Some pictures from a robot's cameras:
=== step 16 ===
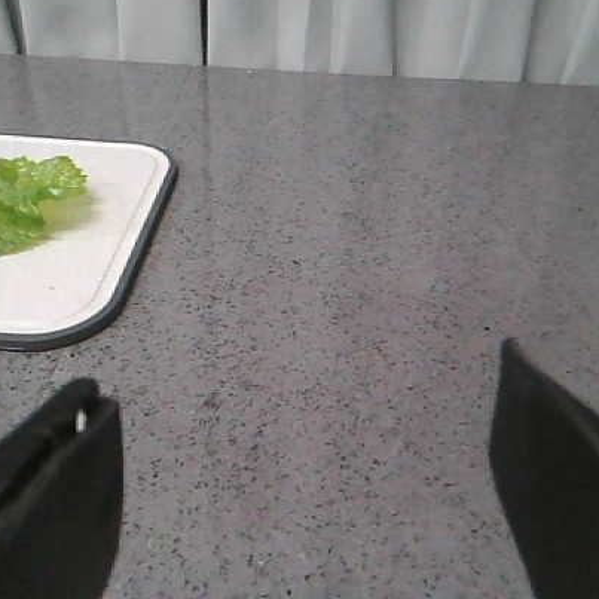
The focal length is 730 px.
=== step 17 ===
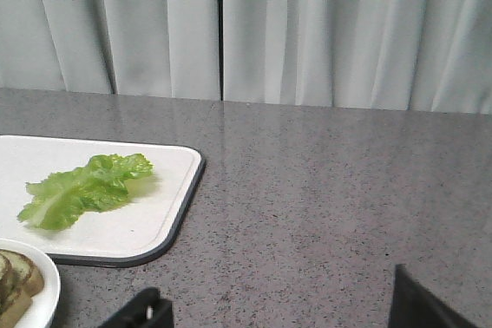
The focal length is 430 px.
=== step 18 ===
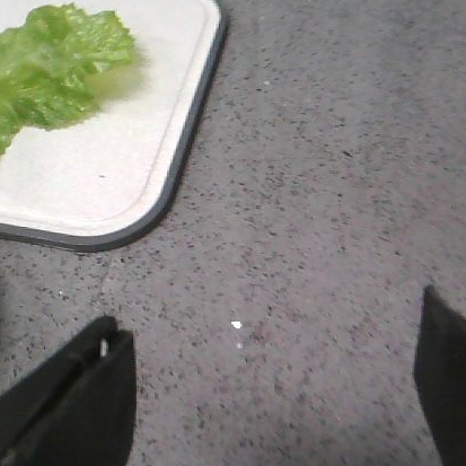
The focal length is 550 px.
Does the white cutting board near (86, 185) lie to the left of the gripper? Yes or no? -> yes
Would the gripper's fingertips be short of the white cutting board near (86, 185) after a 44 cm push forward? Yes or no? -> no
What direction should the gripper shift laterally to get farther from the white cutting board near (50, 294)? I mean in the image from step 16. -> right
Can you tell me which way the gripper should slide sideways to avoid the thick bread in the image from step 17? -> right
